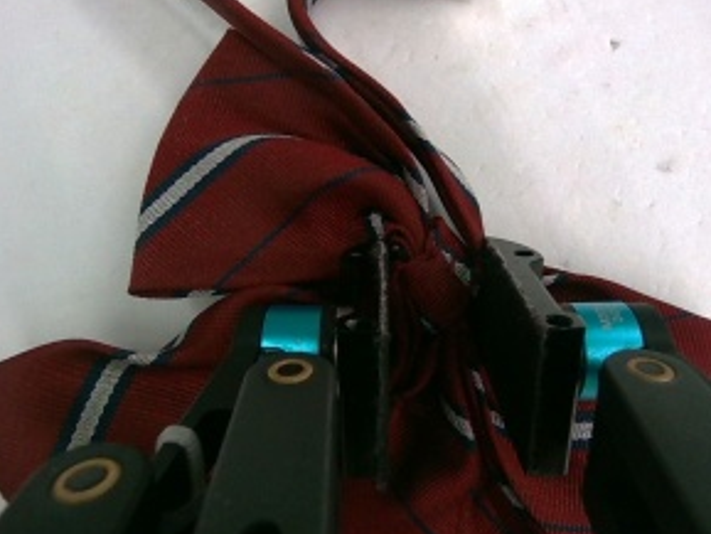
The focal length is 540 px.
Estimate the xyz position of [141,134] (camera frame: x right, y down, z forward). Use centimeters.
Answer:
(-4.5, -2.8, 11.6)

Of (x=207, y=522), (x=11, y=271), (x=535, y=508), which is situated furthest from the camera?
(x=11, y=271)

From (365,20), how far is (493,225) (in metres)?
0.056

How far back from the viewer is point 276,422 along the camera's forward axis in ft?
0.195

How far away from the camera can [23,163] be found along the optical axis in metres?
0.113

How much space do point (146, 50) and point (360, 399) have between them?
0.296ft

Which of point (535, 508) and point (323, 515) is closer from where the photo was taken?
point (323, 515)

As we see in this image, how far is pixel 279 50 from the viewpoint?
9.5 cm

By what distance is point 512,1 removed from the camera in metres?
0.126

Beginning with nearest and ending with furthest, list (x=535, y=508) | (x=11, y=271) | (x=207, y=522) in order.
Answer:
1. (x=207, y=522)
2. (x=535, y=508)
3. (x=11, y=271)

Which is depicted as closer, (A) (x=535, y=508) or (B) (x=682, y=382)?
(B) (x=682, y=382)

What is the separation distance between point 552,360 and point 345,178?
4.3 cm

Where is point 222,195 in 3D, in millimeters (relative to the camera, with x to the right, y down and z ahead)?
(-22, -12, 90)

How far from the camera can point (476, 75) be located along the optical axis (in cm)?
12.2

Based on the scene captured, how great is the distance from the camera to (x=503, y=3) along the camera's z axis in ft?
0.413

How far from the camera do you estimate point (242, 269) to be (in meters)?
0.090

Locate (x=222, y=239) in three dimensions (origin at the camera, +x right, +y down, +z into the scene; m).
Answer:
(-0.022, -0.004, 0.090)

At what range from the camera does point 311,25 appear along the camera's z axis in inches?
3.81

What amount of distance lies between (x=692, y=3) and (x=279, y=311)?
0.424ft

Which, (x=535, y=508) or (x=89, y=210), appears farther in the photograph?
(x=89, y=210)

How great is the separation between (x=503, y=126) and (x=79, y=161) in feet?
0.302

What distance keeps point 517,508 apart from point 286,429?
5.3 centimetres

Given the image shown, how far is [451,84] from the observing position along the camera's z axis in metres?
0.122
